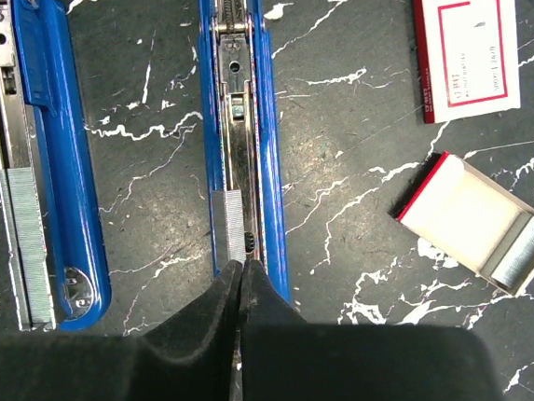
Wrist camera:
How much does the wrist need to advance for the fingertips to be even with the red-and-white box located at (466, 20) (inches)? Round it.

4in

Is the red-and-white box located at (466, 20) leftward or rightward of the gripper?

right

